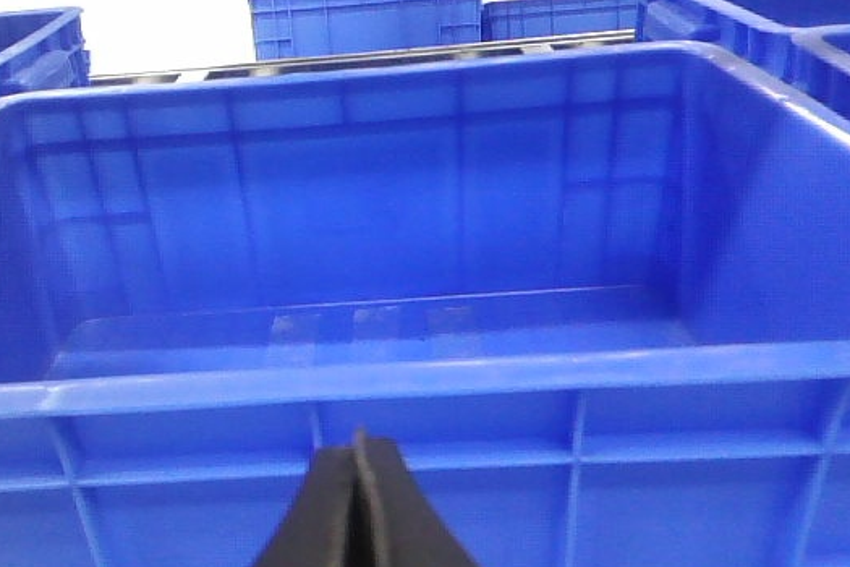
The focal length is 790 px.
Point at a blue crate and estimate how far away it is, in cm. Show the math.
Pixel: (407, 15)
Edges: (253, 28), (479, 9)
Span in pixels = √((479 - 253)² + (28 - 9)²) = 227 px
Actual span ≈ 39.6 cm
Depth = focal length · actual span / span in pixels = 790 · 39.6 / 227 = 137.8 cm
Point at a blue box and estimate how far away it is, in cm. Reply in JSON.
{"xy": [562, 15], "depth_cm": 163.5}
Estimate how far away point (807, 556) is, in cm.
22.1
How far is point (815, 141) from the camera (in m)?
0.332
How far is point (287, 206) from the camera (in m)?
0.503
